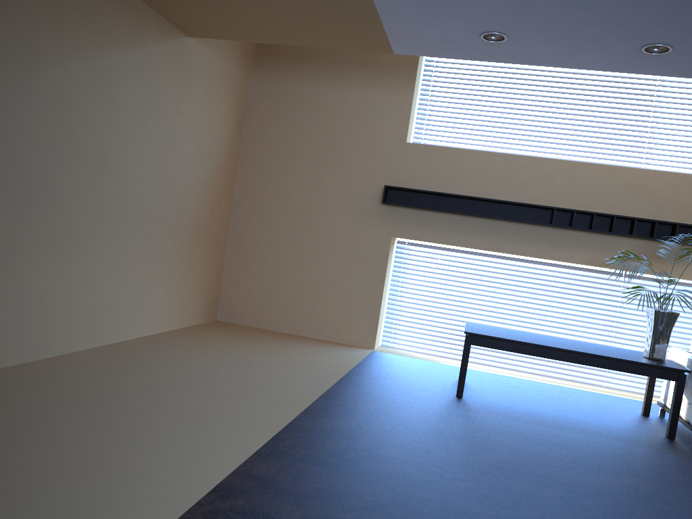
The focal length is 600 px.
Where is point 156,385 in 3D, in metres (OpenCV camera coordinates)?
(-1.38, 0.81, 4.38)

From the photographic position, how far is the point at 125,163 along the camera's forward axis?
5282mm

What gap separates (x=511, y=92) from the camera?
726 cm

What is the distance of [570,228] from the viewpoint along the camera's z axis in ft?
21.7

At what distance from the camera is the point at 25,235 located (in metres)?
4.26

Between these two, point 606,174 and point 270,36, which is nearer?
point 270,36

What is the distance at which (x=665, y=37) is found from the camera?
428 centimetres

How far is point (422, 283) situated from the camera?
755cm

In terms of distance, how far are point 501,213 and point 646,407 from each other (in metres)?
2.55

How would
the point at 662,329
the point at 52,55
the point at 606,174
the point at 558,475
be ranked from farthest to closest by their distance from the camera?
the point at 606,174, the point at 662,329, the point at 52,55, the point at 558,475

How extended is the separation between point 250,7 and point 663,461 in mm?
4757

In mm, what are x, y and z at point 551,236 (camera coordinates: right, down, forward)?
(2356, -440, 6859)

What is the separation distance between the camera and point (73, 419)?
3.44 meters

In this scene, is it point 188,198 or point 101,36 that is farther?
point 188,198

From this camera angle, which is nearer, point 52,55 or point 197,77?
point 52,55

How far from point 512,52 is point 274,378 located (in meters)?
3.42

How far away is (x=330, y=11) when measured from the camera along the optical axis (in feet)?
15.5

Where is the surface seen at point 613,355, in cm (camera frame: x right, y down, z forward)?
(239, 71, 533)

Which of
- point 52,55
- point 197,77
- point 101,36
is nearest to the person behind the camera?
point 52,55

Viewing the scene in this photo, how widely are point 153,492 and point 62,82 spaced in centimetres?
316

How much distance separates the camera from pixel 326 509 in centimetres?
277

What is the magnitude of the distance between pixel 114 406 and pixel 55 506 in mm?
1371

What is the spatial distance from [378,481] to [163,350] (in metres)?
3.03
